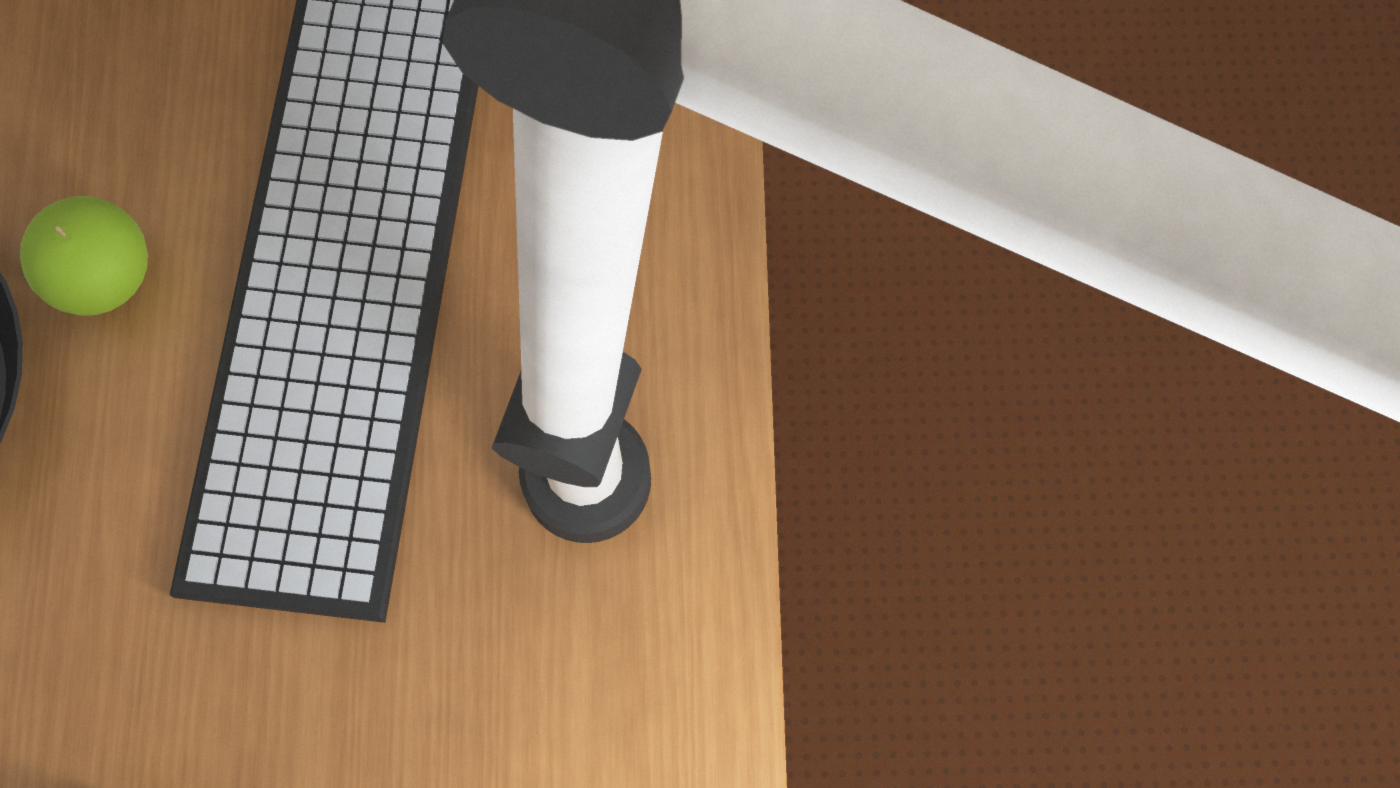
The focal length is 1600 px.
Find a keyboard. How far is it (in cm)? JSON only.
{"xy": [332, 317], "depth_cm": 101.2}
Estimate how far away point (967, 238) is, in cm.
184.8
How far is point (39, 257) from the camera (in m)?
0.97
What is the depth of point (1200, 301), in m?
0.41
